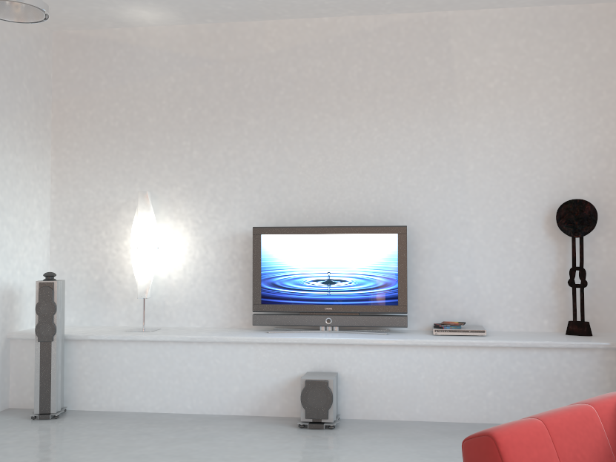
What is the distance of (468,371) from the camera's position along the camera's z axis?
16.9ft

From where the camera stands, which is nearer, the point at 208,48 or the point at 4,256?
the point at 4,256

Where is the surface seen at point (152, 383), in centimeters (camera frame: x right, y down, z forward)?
(-131, 128, 557)

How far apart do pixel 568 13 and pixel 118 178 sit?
14.3 ft

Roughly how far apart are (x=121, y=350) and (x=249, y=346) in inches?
43.8

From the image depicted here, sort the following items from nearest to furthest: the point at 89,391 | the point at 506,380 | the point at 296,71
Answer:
the point at 506,380 → the point at 89,391 → the point at 296,71

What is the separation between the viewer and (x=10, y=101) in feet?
19.1

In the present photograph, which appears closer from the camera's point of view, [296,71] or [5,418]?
[5,418]

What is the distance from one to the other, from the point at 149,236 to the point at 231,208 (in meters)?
0.78

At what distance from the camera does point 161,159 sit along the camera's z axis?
626cm

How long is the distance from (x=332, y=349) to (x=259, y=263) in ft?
3.41

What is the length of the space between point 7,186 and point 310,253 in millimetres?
2684

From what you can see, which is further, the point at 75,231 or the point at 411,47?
the point at 75,231

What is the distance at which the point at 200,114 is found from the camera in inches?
245

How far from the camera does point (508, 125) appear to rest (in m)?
5.73

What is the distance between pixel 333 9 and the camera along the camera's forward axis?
5840 millimetres

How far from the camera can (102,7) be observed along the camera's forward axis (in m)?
5.86

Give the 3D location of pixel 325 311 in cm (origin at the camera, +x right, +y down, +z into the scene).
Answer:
(16, 70, 570)

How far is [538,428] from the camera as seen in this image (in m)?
2.43

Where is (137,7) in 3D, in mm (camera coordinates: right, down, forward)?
(-1498, -1968, 5833)

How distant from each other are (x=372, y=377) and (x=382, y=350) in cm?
24

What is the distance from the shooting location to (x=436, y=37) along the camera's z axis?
5867 mm

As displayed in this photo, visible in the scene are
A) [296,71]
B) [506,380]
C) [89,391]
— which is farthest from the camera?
[296,71]
